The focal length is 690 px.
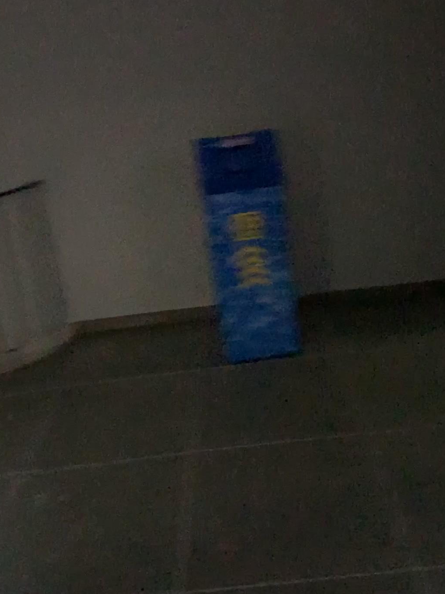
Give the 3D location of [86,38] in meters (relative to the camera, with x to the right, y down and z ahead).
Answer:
(-0.71, -1.34, 3.53)

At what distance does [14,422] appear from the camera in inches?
122

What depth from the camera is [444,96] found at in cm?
363

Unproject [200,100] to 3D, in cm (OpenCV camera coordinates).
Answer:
(-12, -105, 365)

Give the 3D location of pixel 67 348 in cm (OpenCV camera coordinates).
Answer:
(-86, 28, 385)

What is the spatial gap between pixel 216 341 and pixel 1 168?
152cm

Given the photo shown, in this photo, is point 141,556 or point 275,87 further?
point 275,87

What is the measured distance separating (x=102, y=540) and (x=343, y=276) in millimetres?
2214

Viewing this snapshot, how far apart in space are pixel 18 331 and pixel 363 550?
261 cm

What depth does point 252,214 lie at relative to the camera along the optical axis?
10.4 ft

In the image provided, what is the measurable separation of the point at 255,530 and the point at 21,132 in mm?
2495

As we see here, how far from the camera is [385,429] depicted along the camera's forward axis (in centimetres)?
265

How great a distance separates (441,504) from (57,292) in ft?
8.26

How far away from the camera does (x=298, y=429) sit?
2.73 meters

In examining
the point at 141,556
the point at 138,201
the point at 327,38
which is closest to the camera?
the point at 141,556

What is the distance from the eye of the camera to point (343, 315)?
12.4ft

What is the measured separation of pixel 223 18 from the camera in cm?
350

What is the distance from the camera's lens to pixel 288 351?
3385mm

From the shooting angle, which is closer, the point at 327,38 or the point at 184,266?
the point at 327,38

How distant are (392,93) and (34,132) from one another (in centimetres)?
192

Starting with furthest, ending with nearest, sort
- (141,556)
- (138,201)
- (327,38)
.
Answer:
(138,201)
(327,38)
(141,556)

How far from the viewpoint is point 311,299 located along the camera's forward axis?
400 cm
